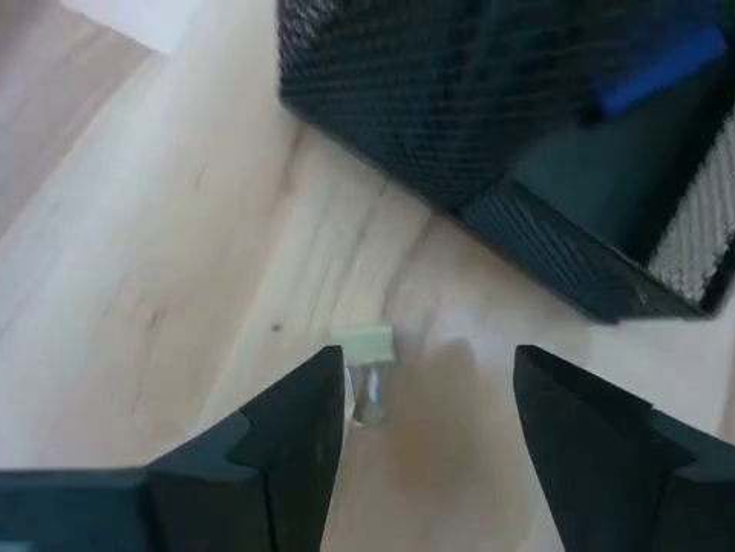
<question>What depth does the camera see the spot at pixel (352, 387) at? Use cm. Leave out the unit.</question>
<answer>12.4</answer>
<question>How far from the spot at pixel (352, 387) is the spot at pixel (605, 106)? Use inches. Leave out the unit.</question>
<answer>4.0</answer>
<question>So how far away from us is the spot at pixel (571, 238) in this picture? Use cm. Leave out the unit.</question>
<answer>10.1</answer>
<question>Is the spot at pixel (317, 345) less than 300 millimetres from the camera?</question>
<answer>yep</answer>
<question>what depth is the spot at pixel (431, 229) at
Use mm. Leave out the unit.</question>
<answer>131</answer>
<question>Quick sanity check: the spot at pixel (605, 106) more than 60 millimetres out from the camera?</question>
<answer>yep</answer>
